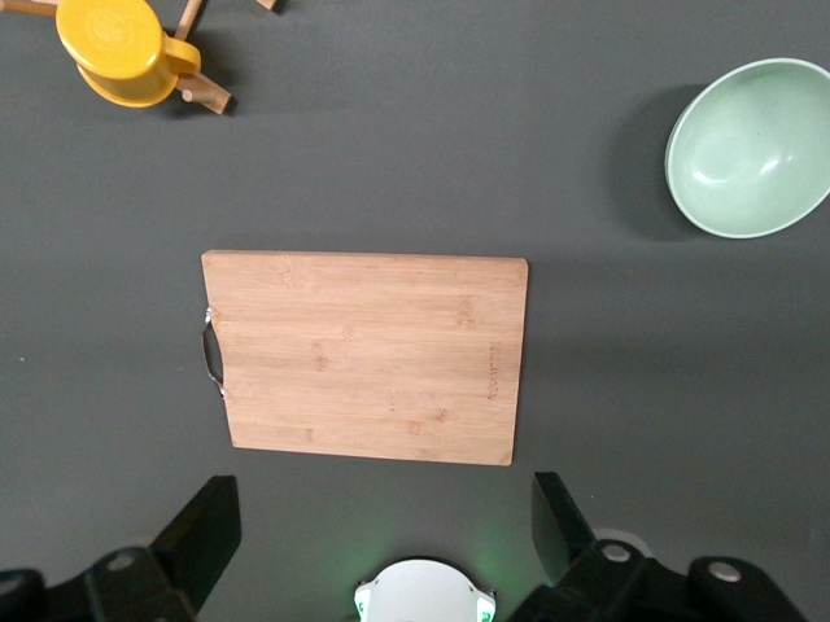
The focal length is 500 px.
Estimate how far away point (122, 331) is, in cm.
56.9
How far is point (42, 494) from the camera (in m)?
0.67
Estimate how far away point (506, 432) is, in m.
0.55
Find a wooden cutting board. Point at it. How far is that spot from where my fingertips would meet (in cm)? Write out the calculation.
Where the fingertips would meet: pixel (387, 506), depth ≈ 16.4 cm
Wooden cutting board: pixel (371, 357), depth ≈ 53.5 cm
Forward = object depth - fingertip depth = 53.5 - 16.4 = 37.1 cm
Right of the fingertips ≈ -4.0 cm
Down from the fingertips ≈ -1.9 cm
Total distance = √(forward² + right² + down²) = √(37.1² + (-4.0)² + (-1.9)²) = 37.4 cm
